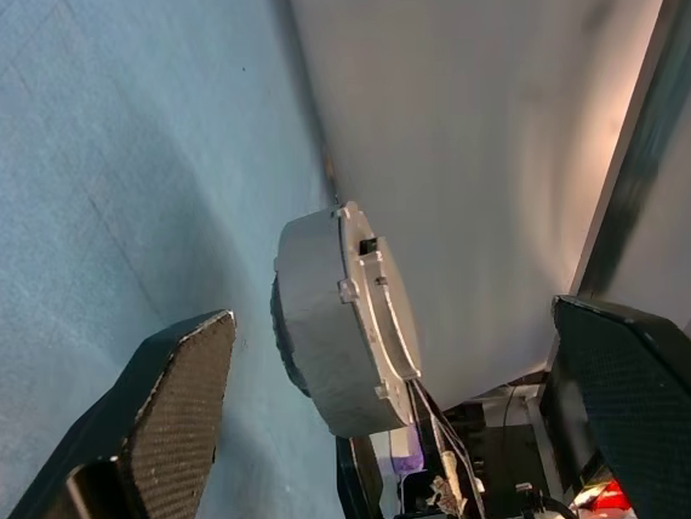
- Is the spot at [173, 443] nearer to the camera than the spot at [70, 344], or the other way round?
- The spot at [173, 443].
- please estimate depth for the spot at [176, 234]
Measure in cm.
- 20.0 centimetres.
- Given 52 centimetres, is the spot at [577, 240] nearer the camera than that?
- No.
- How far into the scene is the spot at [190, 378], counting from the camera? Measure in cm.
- 8.2 centimetres.
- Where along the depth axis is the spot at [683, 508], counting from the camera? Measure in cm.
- 6.6 centimetres.
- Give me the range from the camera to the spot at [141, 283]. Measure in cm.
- 16.8 centimetres.
